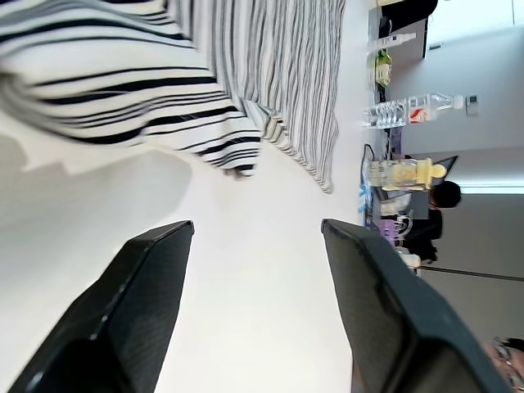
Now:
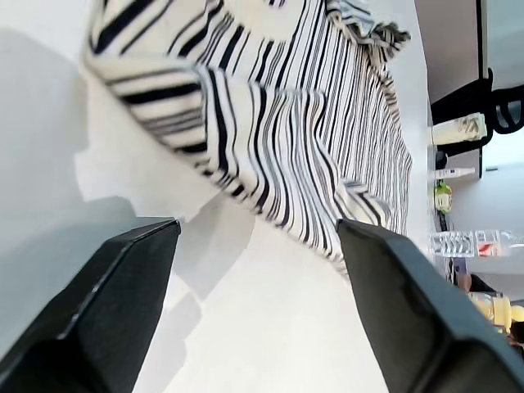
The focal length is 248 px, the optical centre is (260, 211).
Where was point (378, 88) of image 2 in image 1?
out of view
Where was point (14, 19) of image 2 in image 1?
out of view
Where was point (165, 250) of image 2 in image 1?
on the gripper
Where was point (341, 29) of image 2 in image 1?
out of view
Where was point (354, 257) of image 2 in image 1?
on the gripper
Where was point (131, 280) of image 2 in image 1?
on the gripper
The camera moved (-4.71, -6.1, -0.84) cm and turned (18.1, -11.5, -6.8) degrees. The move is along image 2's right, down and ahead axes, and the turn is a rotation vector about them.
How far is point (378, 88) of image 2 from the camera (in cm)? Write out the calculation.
Same point in image 1: out of view, so can't triangulate
Depth ≈ 32.4 cm
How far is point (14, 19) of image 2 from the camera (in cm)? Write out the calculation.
Same point in image 1: out of view, so can't triangulate
Depth ≈ 7.0 cm
